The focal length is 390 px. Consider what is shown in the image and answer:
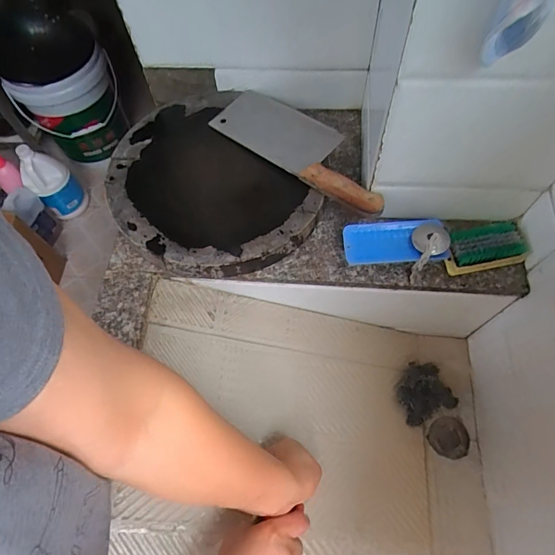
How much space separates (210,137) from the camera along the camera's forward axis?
62.2cm

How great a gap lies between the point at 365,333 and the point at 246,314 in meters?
0.20

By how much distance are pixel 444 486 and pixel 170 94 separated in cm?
76.7

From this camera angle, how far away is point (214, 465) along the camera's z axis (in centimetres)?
32.9

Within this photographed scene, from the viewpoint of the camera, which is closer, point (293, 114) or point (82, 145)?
point (293, 114)

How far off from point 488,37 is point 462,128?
0.12 meters

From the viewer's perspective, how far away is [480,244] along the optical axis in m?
0.51

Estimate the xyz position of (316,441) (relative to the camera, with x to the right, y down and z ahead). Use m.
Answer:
(0.055, 0.230, 0.552)

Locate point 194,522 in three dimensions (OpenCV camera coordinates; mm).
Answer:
(-97, 284, 458)

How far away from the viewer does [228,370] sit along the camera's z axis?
547 millimetres

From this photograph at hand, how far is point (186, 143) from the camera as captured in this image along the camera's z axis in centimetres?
61.8

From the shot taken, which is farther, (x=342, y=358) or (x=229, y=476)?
(x=342, y=358)

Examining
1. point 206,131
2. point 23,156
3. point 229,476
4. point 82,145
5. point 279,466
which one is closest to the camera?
point 229,476

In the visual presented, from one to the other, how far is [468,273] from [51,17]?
5.389ft

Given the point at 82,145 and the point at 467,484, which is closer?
the point at 467,484

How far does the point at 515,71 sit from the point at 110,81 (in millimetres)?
1598

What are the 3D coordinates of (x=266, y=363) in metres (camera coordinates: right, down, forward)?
(-0.015, 0.123, 0.567)

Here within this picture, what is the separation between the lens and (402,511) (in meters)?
0.55

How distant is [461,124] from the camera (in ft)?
1.36

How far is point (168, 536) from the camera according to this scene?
0.45 meters

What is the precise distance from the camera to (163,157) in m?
0.60

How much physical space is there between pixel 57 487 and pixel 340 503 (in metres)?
0.42

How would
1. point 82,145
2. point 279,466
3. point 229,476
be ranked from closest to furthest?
1. point 229,476
2. point 279,466
3. point 82,145
